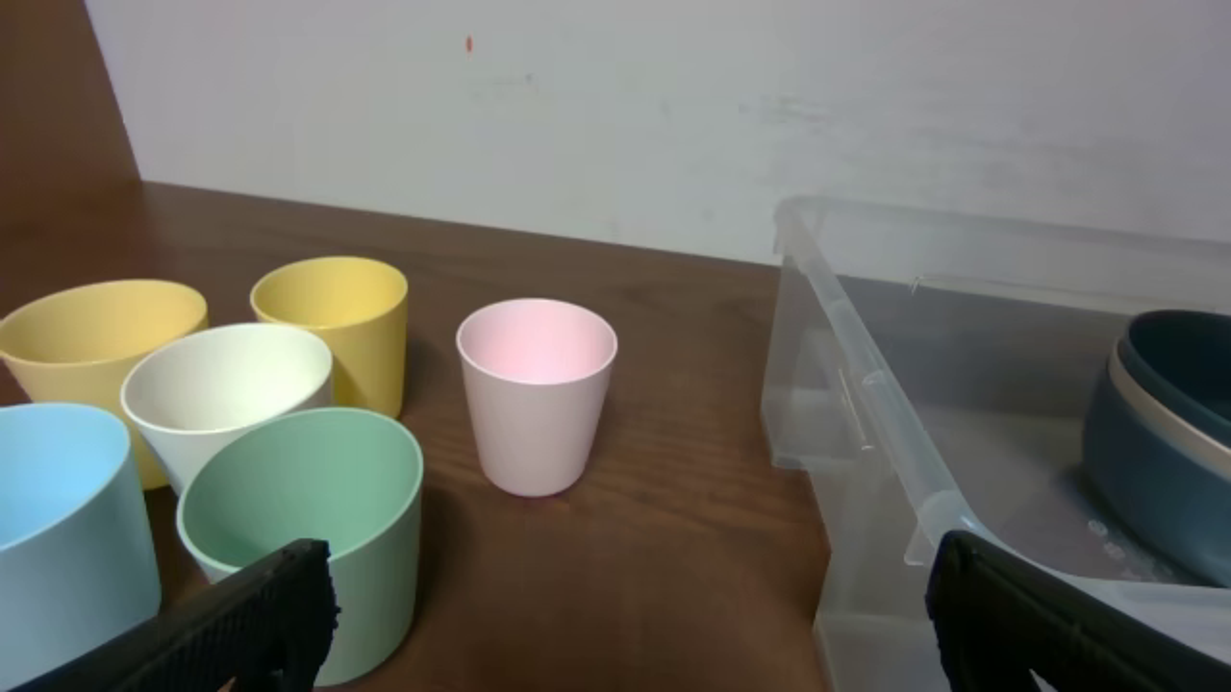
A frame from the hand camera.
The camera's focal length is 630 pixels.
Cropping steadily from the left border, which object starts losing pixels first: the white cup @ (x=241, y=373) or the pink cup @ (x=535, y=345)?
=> The white cup.
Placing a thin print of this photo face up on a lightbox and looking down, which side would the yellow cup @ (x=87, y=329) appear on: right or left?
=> Left.
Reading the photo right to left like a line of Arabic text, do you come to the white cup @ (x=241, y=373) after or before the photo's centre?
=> After.
